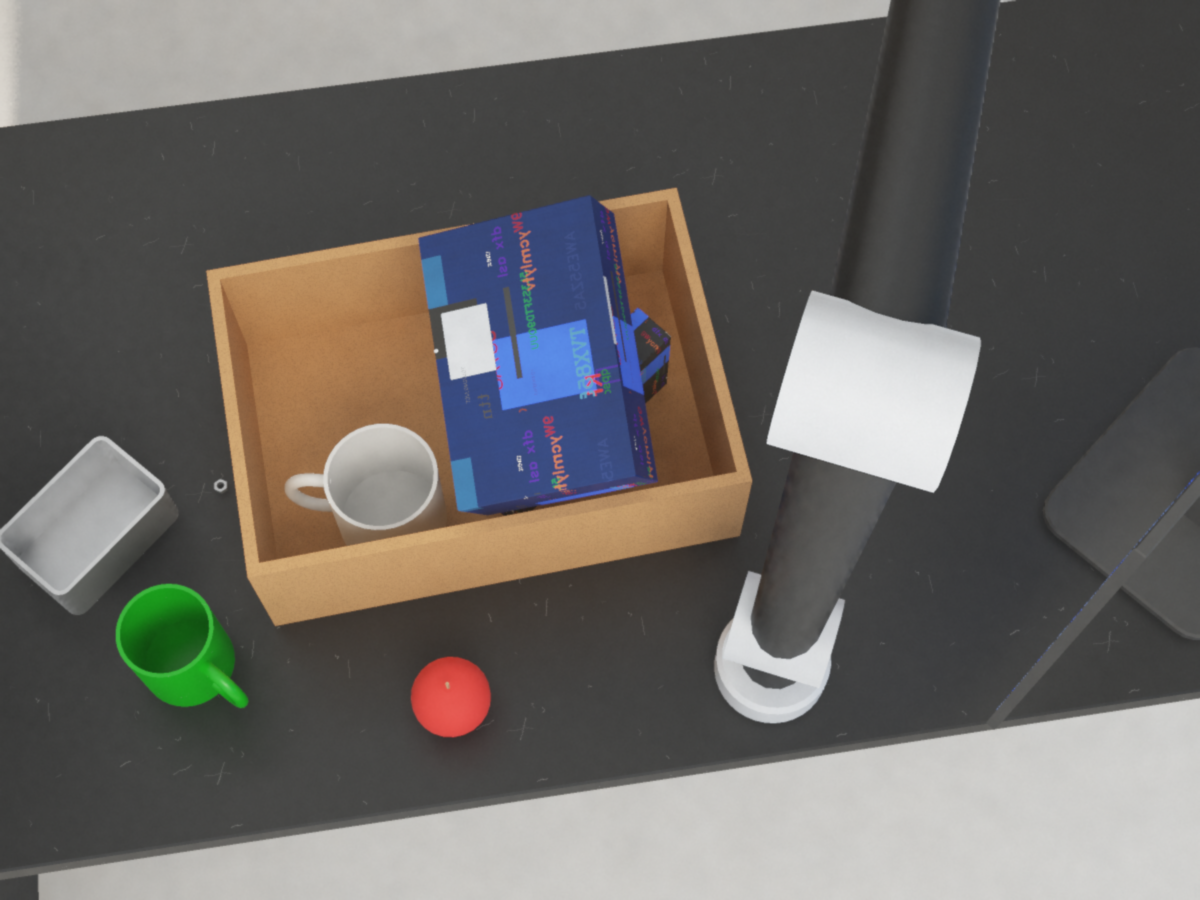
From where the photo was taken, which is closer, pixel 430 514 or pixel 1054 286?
pixel 430 514

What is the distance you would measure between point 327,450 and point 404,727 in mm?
244

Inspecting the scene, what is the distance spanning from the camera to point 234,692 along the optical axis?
1301mm

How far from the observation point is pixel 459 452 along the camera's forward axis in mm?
1287

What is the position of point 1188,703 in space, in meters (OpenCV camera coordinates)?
(0.700, 0.302, 2.077)

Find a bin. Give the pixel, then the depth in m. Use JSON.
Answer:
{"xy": [88, 525], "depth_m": 1.419}

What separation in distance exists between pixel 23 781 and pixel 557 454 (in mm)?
489

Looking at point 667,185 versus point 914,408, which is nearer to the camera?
point 914,408

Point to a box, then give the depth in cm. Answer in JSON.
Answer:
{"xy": [536, 358], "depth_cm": 127.5}

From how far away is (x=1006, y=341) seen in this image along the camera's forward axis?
4.887ft

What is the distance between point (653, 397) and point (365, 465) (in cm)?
24.7

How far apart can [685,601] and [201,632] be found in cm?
38.5

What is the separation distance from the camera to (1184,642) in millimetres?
1387

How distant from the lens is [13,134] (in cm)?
156.7

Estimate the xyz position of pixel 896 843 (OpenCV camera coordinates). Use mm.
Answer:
(342, 454, 2012)

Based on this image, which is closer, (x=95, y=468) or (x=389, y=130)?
(x=95, y=468)

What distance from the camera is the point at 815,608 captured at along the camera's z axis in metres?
1.069

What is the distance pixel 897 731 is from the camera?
1358 mm

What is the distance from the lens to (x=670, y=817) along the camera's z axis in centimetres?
202.3
